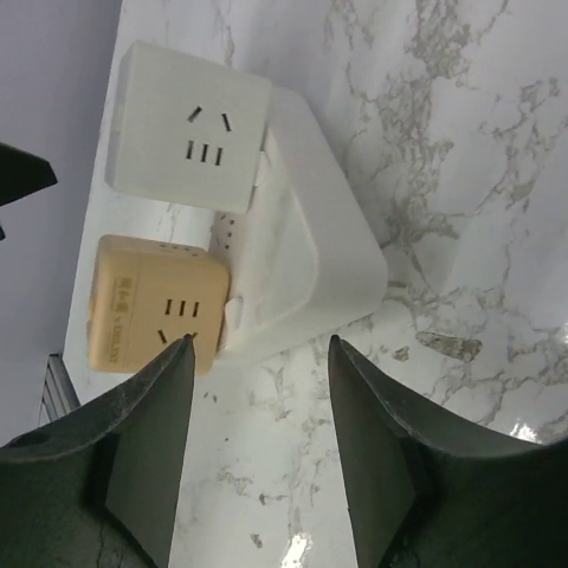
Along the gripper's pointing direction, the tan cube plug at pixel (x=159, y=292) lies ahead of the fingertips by 4.8 centimetres.
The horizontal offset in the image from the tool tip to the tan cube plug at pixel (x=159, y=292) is 4.5 centimetres to the left.
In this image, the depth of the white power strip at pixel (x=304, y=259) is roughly 16.4 centimetres.
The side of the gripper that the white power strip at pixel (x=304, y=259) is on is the right.
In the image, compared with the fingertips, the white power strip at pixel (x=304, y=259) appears higher.
